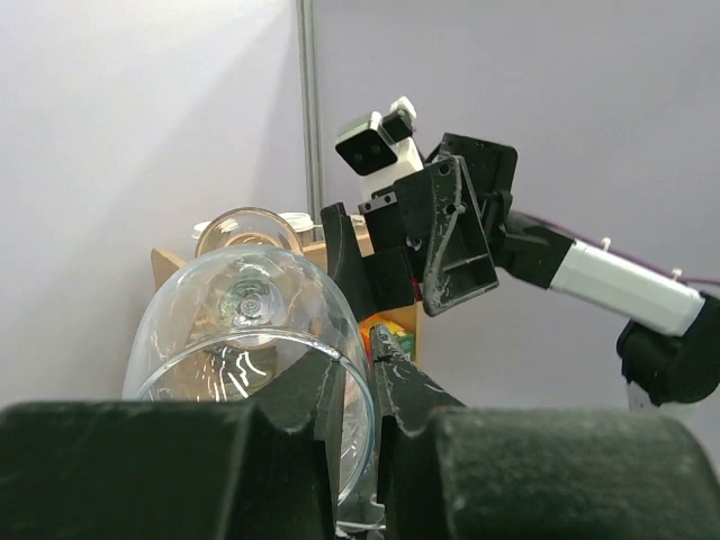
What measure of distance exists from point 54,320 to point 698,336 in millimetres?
802

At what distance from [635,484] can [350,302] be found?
0.316 metres

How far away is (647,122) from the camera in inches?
26.79

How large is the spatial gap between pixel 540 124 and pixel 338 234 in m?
0.567

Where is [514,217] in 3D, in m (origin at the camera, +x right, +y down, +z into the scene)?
(0.150, -0.055, 0.430)

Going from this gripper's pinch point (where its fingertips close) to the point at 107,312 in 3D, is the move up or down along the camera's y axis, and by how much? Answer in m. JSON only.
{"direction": "down", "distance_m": 0.040}

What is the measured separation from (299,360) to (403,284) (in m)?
0.266

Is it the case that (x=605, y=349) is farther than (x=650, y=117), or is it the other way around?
(x=605, y=349)

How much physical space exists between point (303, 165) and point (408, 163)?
2.372ft

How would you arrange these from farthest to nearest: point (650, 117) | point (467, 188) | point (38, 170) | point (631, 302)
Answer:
point (650, 117), point (38, 170), point (631, 302), point (467, 188)

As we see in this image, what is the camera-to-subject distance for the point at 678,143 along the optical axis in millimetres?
667

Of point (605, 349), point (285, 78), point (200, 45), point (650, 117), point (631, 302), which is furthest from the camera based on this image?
point (285, 78)

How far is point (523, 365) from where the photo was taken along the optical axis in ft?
3.183

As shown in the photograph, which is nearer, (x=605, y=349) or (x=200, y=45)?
(x=200, y=45)

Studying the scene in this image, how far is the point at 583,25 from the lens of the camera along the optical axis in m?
0.693

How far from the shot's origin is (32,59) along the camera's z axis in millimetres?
549

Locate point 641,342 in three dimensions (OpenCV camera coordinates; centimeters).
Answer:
(32.4, 7.9, 50.2)

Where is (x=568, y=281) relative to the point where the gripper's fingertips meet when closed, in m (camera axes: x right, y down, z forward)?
(0.211, -0.012, 0.292)

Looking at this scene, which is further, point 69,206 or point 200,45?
point 200,45

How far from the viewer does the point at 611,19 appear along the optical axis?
671 mm

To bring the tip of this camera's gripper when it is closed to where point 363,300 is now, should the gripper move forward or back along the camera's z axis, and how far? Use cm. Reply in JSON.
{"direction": "forward", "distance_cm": 21.3}

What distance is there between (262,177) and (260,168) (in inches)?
0.78

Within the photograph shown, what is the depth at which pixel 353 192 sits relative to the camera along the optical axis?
1.048 metres

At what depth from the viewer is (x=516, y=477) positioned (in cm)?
3.4

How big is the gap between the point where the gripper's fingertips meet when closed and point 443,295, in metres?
0.145

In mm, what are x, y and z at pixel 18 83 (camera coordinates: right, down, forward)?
(-428, -238, 542)

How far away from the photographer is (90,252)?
2.100ft
